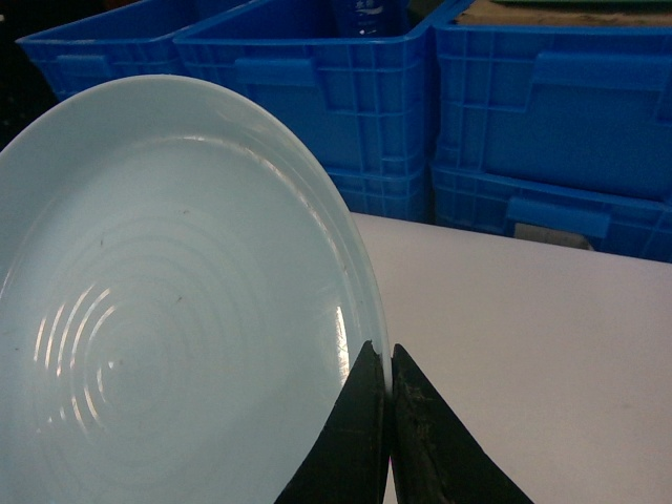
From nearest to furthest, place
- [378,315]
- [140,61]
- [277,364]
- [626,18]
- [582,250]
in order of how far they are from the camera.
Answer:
[378,315] → [277,364] → [626,18] → [582,250] → [140,61]

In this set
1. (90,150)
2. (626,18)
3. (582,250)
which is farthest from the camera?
(582,250)

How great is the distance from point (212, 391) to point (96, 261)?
64 millimetres

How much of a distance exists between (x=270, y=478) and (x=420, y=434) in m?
0.057

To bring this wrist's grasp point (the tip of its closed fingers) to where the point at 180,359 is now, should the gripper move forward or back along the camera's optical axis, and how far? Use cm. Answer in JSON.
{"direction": "forward", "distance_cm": 2.5}

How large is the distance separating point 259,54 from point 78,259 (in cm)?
38.9

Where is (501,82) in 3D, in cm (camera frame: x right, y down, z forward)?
(15.5, -17.7, 40.8)

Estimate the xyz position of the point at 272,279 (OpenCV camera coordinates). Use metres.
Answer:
(-0.020, 0.005, 0.119)

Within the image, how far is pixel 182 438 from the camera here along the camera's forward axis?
121 millimetres

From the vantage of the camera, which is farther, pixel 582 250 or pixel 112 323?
pixel 582 250

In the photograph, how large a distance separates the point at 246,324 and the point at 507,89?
39.4cm

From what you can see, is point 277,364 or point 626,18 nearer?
point 277,364

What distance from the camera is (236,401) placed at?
0.117 m

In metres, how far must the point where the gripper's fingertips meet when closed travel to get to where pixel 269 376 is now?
0.033

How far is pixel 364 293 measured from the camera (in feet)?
0.314

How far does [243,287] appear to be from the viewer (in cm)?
12.2

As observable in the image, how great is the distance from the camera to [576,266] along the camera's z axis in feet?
1.419

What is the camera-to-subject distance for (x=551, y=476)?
291 mm

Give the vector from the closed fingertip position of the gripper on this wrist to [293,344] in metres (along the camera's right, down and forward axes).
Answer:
(-0.022, -0.001, 0.013)

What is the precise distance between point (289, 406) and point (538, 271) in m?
0.389

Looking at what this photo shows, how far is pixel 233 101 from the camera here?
0.112 m

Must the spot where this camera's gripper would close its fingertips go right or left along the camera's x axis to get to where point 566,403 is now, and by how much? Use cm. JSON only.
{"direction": "right", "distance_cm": 16.7}

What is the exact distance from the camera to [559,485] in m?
0.286

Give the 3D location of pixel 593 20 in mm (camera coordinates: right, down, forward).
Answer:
(225, -218, 374)

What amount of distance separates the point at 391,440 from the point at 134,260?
0.101 meters

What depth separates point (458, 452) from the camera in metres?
0.067

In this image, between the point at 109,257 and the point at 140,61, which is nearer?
the point at 109,257
